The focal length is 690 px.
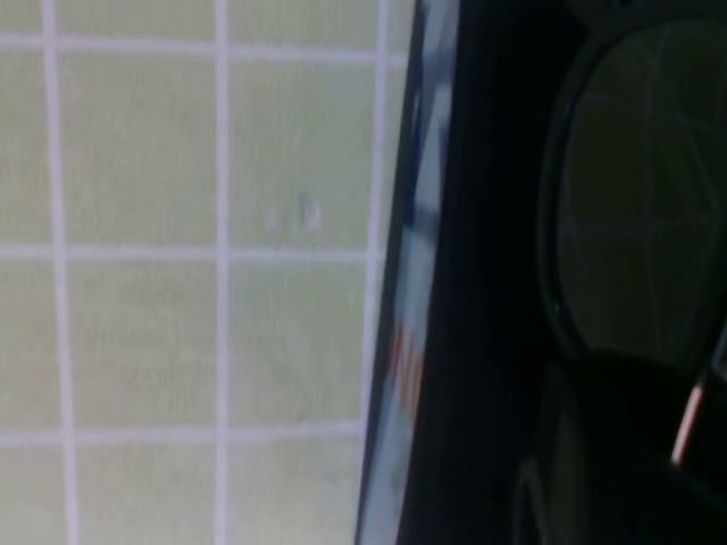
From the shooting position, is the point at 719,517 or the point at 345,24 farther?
the point at 345,24

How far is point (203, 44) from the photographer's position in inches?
6.41

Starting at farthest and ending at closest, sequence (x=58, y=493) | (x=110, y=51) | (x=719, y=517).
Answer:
(x=58, y=493) → (x=110, y=51) → (x=719, y=517)

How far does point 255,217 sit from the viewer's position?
0.17 metres

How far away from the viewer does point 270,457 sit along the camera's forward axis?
18.7 centimetres

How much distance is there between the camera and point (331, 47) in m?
0.17

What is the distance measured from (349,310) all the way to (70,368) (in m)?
0.07

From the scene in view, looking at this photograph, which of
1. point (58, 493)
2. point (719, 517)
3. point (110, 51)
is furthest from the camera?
point (58, 493)

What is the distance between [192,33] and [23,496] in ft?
0.41

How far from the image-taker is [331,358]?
0.601 ft

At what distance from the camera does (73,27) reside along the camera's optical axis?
158 mm

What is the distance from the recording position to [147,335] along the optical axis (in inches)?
6.89

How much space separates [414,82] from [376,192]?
0.03 meters

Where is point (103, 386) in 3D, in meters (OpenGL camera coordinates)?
(-0.065, -0.025, -0.176)

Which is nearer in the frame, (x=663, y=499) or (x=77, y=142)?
(x=663, y=499)

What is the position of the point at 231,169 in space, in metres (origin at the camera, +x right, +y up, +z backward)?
(-0.032, 0.029, -0.169)

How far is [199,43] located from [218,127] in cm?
1.9

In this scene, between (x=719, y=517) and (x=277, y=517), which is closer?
(x=719, y=517)

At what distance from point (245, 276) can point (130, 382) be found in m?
0.04

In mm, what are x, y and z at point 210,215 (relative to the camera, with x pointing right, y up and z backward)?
(-37, 18, -171)

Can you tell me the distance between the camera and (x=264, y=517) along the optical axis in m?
0.19

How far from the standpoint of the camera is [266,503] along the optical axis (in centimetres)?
19.0
